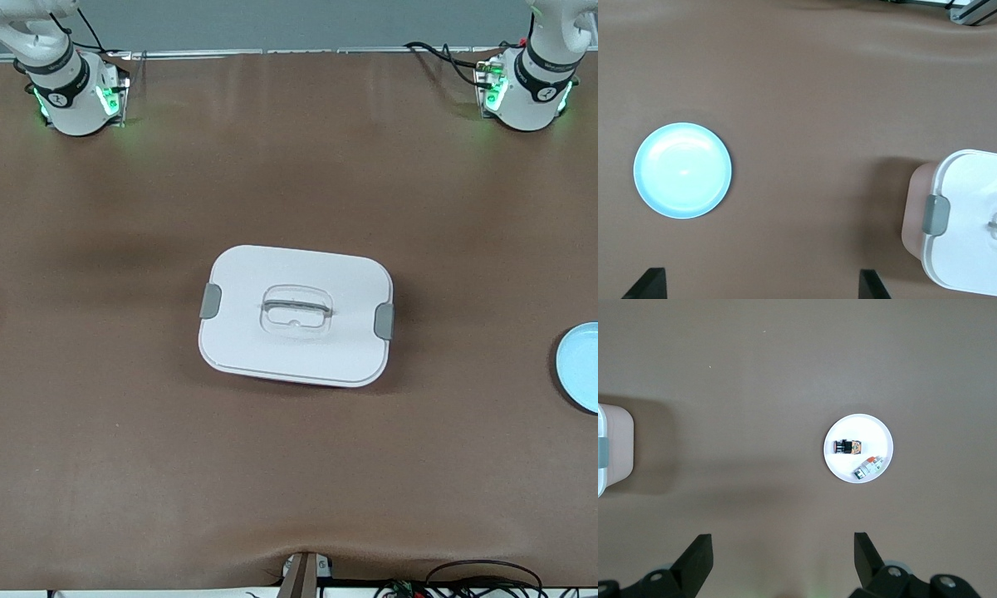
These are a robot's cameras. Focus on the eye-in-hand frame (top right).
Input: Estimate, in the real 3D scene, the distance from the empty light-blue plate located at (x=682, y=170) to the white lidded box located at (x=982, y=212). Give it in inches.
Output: About 21 in.
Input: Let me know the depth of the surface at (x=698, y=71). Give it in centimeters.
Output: About 65 cm.
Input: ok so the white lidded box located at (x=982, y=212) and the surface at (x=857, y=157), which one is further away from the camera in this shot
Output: The surface at (x=857, y=157).
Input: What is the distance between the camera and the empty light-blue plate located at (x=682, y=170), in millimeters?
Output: About 633 mm.
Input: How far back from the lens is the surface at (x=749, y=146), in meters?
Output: About 0.66 m.
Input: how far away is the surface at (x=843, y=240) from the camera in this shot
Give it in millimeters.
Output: About 677 mm.
